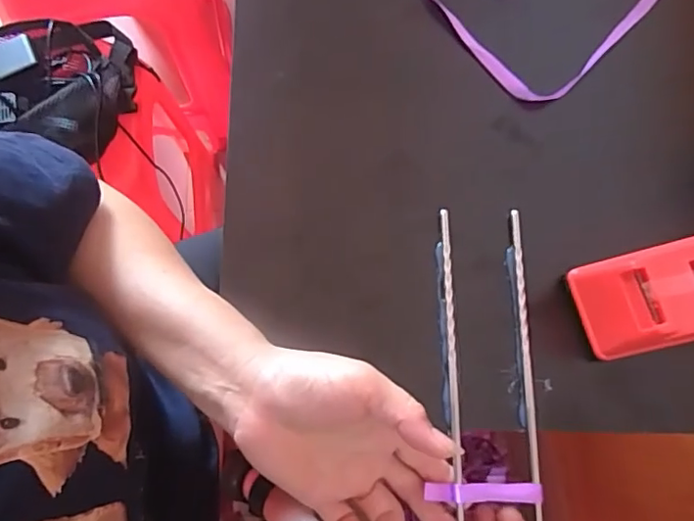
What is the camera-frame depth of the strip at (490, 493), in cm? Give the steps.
Edges: (423, 495), (543, 494)
True span across the view ≈ 7.2 cm
Span in pixels = √((543 − 423)² + (495 − 494)²) = 120 px
Focal length ≈ 550 px
Depth = focal length × true span / span in pixels = 550 × 7.2 / 120 = 33.0 cm
